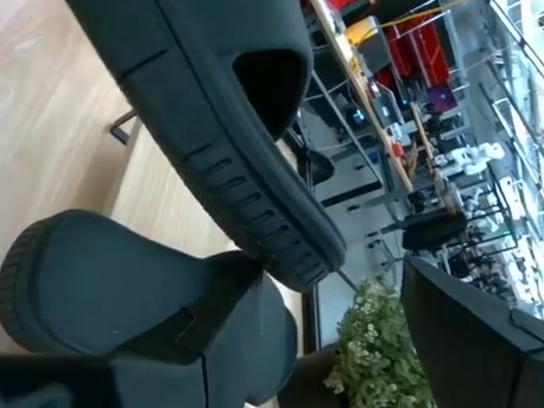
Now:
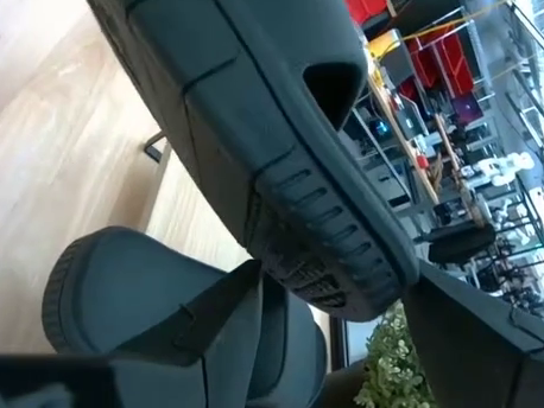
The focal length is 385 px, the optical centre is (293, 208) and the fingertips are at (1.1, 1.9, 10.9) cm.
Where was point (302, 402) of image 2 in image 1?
[272, 387]
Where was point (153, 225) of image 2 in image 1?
[119, 210]
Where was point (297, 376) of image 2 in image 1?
[268, 361]
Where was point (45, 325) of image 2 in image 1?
[0, 310]
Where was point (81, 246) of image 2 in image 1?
[39, 229]
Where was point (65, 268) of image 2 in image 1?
[21, 252]
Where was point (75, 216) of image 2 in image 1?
[36, 198]
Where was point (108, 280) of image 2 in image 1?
[68, 265]
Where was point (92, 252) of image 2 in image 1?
[50, 235]
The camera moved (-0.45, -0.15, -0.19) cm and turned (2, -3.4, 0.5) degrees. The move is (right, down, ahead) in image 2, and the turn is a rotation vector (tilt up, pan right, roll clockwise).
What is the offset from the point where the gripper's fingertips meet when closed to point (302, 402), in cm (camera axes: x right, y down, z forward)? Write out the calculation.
Same point in image 1: (272, 387)
Lens distortion: small
Corrected for the turn = (272, 387) rotated by (-2, 3.4, -0.5) degrees = (296, 403)
Disparity in x = 296 - 302 = -6 px, too small to triangulate
Depth ≈ 26.7 cm
Right of the camera = (x - centre x) * depth / focal length = (302 - 293) * 26.7 / 385 = 0.6 cm
Down from the camera = (y - centre y) * depth / focal length = (402 - 208) * 26.7 / 385 = 13.5 cm
From the fingertips = (right, down, depth) - fingertips = (0.6, 13.5, 26.7) - (1.1, 1.9, 10.9) = (-0.5, 11.6, 15.8) cm
Between the fingers? no
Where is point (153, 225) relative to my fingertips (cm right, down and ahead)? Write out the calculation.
Same point in image 1: (119, 210)
Lens distortion: small
Corrected for the turn = (119, 210) rotated by (-2, 3.4, -0.5) degrees = (146, 225)
Disparity in x = 146 - 153 = -7 px, too small to triangulate
Depth ≈ 26.7 cm
Right of the camera = (x - centre x) * depth / focal length = (153 - 293) * 26.7 / 385 = -9.7 cm
Down from the camera = (y - centre y) * depth / focal length = (225 - 208) * 26.7 / 385 = 1.2 cm
From the fingertips = (right, down, depth) - fingertips = (-9.7, 1.2, 26.7) - (1.1, 1.9, 10.9) = (-10.8, -0.7, 15.8) cm
Between the fingers? no
